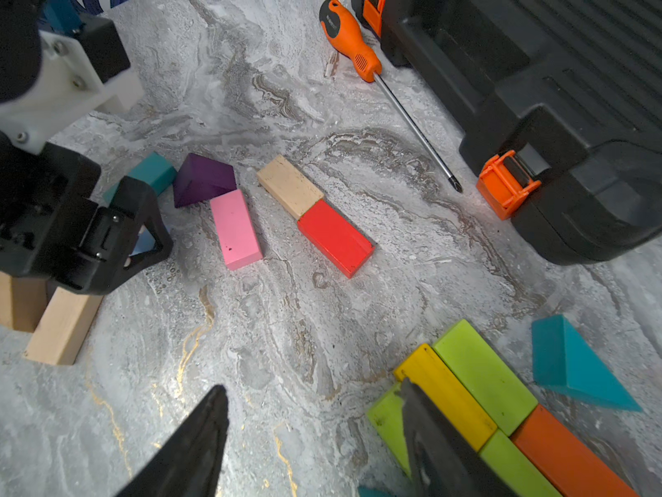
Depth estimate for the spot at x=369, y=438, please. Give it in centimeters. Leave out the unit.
18.5
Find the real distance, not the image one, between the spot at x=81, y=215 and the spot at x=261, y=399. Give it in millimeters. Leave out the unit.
152
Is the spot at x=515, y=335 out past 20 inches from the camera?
nope
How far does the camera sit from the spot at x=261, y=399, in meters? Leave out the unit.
0.191
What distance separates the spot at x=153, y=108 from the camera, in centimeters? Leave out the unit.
28.6
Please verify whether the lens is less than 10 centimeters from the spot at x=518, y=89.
nope
